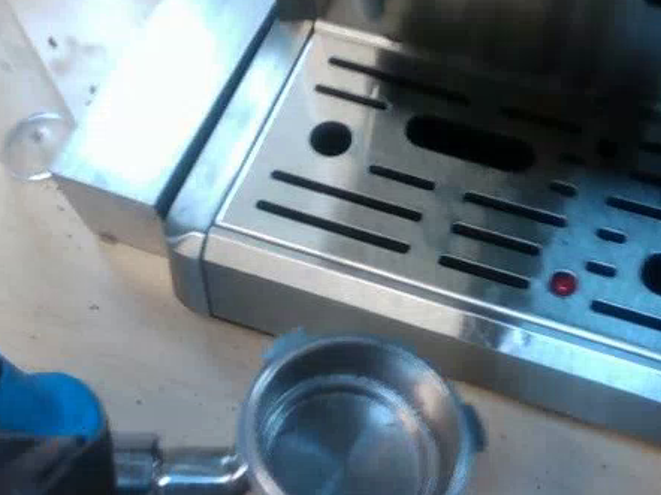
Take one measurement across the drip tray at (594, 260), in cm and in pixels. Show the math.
Actual size ~ 13.0 cm
Edge pixels: (525, 400), (618, 108)
Size in the image = sqrt((618 - 525)**2 + (400 - 108)**2) = 306 px
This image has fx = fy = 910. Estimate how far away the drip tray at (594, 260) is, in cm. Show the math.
Depth = focal length * actual size / size in the image = 910 * 13.0 / 306 = 38.7 cm
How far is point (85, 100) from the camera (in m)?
0.463
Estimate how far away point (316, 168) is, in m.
0.377
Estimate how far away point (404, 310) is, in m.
0.350
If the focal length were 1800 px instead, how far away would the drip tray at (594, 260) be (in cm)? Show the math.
Depth = focal length * actual size / size in the image = 1800 * 13.0 / 306 = 76.5 cm
